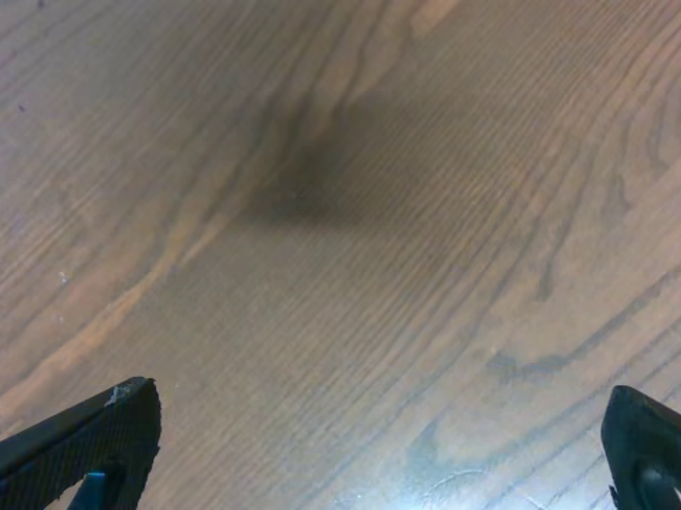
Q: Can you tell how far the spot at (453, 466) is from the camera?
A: 264 millimeters
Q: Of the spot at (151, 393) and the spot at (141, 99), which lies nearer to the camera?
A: The spot at (151, 393)
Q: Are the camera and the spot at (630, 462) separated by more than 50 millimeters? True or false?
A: True
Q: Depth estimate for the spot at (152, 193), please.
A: 324 millimeters
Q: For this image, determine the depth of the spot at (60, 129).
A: 344 millimeters
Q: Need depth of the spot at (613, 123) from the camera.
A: 284 millimeters
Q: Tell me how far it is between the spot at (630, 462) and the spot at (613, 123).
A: 268 millimeters
